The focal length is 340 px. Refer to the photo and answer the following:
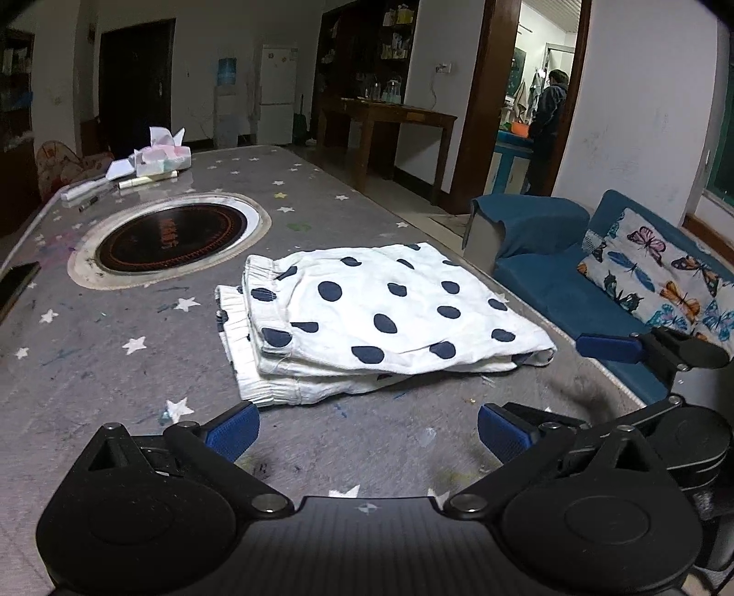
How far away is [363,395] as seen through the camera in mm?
240

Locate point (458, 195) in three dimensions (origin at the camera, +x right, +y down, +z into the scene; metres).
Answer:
(0.690, -0.980, 2.456)

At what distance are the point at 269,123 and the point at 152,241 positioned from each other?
4308mm

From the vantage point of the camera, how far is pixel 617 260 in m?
1.146

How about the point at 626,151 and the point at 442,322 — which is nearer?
the point at 442,322

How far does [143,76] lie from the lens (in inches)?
109.84

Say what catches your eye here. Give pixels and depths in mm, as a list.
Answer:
- grey star-patterned table (137, 366): 226 mm
- tissue box (160, 153): 577 mm
- round built-in cooktop (169, 239): 407 mm
- butterfly cushion (656, 274): 1017 mm

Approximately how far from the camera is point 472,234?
4.179 feet

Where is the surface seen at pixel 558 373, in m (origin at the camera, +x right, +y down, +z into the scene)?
(0.177, 0.048, 0.283)

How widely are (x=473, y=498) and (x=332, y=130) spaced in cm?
461.1

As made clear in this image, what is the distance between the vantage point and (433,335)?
261mm

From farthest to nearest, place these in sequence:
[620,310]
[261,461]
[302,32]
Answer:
[302,32] → [620,310] → [261,461]

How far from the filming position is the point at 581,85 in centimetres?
125.7

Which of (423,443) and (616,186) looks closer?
(423,443)

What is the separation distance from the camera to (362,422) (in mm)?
222

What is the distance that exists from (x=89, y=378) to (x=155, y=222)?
33.3 cm

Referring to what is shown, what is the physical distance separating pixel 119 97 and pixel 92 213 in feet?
14.612

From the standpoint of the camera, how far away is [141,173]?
1.901 feet
